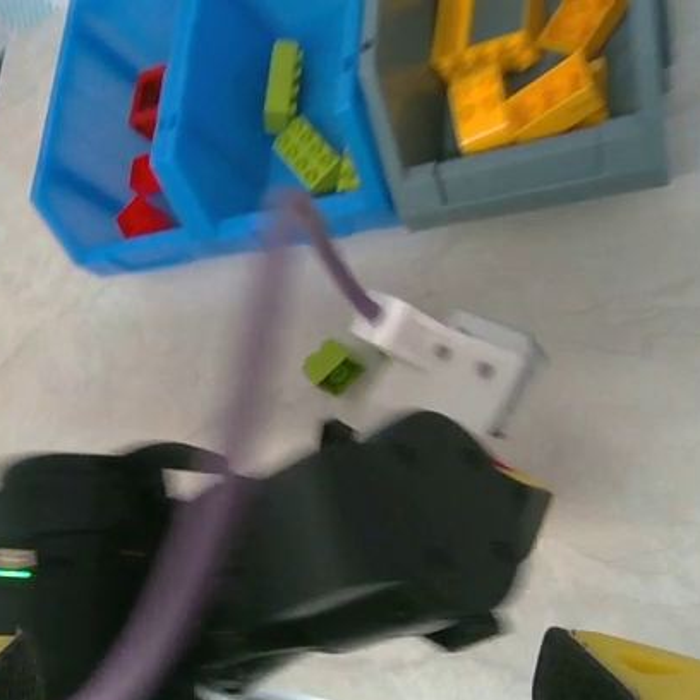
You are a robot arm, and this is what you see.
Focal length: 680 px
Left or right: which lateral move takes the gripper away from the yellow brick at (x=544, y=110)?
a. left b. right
a. left
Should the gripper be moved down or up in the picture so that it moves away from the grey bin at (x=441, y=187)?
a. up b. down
b. down
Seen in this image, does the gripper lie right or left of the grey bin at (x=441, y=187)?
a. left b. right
a. left
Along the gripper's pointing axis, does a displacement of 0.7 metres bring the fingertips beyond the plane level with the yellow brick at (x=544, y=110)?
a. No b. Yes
b. Yes
